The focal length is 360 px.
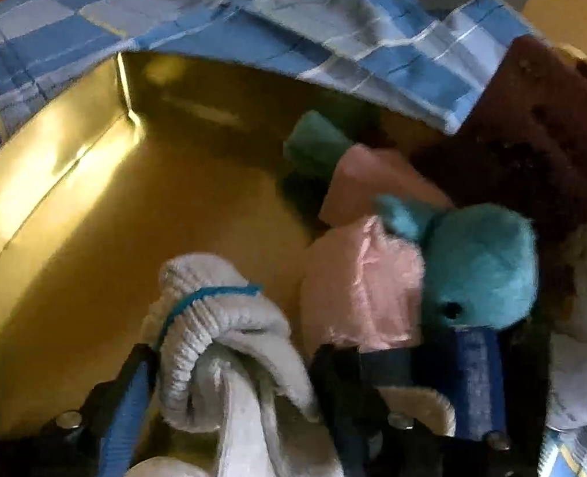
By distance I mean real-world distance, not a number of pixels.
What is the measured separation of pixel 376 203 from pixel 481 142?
0.419 ft

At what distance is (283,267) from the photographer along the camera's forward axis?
17.9 cm

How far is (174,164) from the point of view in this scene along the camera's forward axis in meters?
0.206

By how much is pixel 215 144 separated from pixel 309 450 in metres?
0.186

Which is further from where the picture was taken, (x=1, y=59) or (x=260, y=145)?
(x=1, y=59)

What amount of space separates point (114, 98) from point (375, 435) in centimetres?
24.2

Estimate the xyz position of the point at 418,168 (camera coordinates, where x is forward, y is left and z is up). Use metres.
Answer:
(0.216, -0.081, 0.045)

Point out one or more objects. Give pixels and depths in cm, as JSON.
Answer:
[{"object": "grey knitted sock", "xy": [225, 344], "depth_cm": 10.3}, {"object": "gold tray", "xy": [57, 223], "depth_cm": 16.8}, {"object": "teal plush toy", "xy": [478, 269], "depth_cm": 12.3}]

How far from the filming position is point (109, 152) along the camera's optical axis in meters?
0.205

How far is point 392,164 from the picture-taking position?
0.173m

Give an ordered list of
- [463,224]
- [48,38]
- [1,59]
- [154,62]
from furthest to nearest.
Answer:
[48,38]
[1,59]
[154,62]
[463,224]

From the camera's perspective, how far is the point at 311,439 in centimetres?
9.2

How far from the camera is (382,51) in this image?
0.340 meters

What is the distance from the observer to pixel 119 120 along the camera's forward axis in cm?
22.1

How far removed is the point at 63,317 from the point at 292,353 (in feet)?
0.384

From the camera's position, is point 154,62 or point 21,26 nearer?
point 154,62

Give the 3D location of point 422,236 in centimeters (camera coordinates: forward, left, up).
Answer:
(14.0, -5.4, 0.1)

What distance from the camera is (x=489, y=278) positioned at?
0.398 feet
